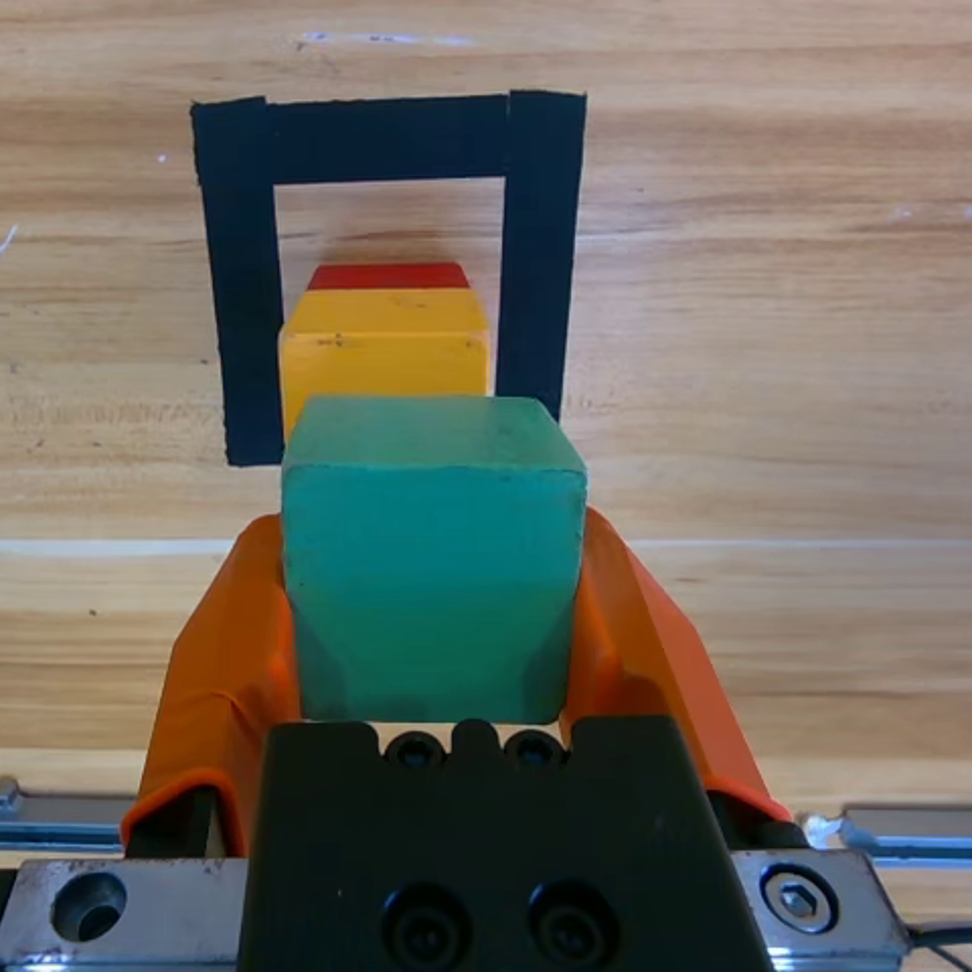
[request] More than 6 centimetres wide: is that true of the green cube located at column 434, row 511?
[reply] No
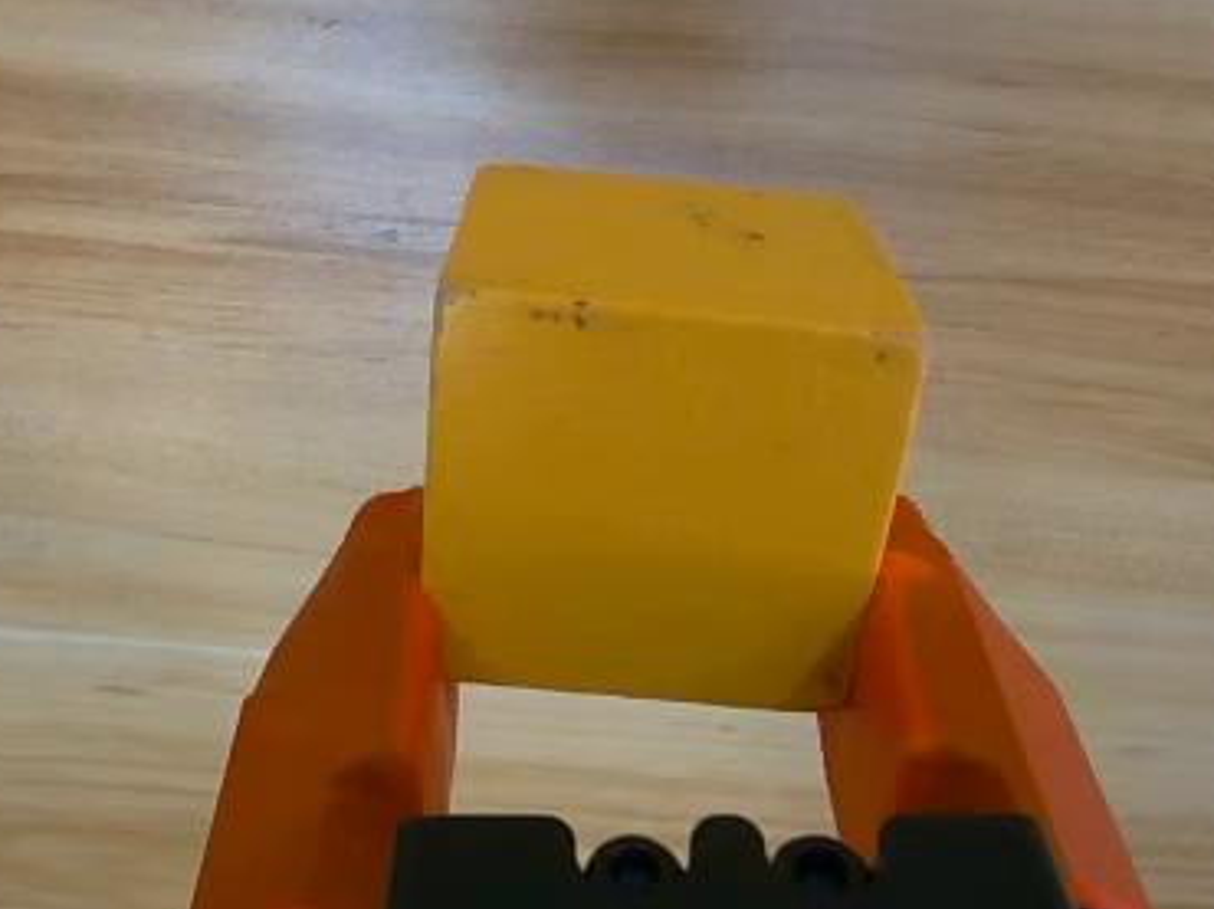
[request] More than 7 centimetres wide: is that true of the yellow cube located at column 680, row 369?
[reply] No
